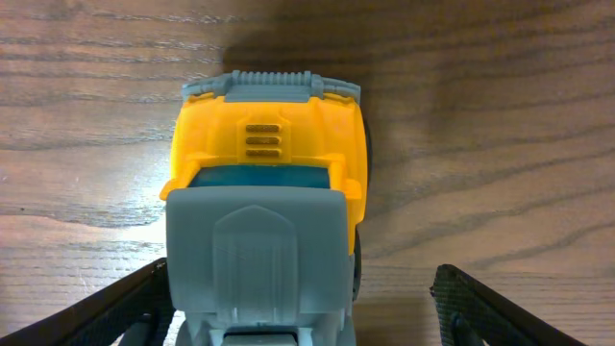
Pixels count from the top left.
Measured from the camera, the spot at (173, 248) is 6.6 cm away.
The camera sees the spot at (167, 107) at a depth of 12.1 cm.
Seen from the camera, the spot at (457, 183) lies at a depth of 13.2 cm.
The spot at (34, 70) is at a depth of 11.6 cm.
